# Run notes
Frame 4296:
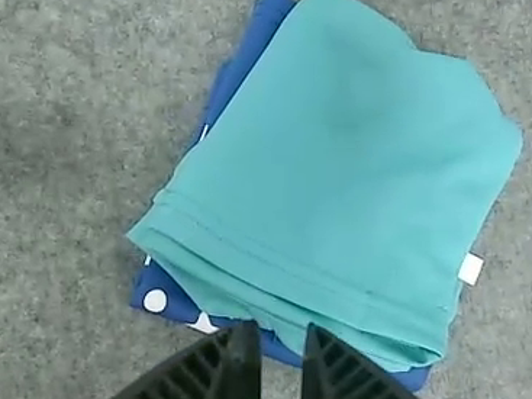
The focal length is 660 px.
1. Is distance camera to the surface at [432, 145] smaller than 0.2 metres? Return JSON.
{"answer": false}
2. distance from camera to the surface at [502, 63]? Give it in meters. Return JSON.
{"answer_m": 0.385}
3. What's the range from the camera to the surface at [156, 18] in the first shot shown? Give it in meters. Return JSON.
{"answer_m": 0.325}
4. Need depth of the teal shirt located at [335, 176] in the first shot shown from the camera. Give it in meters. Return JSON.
{"answer_m": 0.303}
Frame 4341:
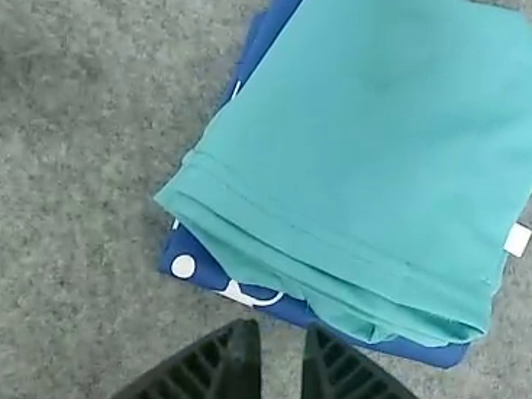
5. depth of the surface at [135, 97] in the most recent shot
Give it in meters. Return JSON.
{"answer_m": 0.295}
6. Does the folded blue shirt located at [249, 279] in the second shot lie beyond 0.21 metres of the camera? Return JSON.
{"answer": true}
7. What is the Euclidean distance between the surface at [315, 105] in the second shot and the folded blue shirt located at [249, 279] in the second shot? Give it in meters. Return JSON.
{"answer_m": 0.078}
